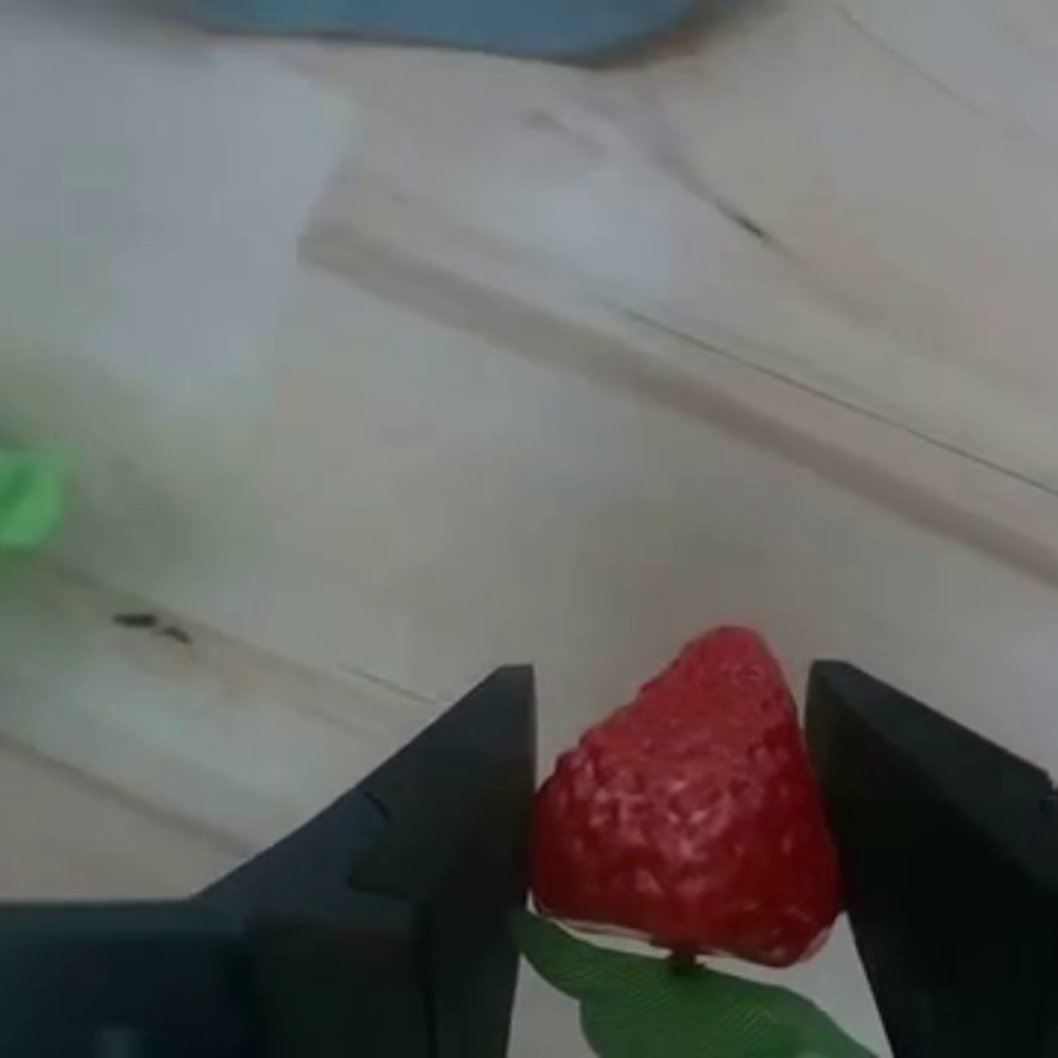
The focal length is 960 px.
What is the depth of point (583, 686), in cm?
12.4
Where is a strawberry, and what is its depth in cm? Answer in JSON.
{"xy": [686, 856], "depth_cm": 8.2}
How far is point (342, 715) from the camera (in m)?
0.127
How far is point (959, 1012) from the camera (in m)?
0.070
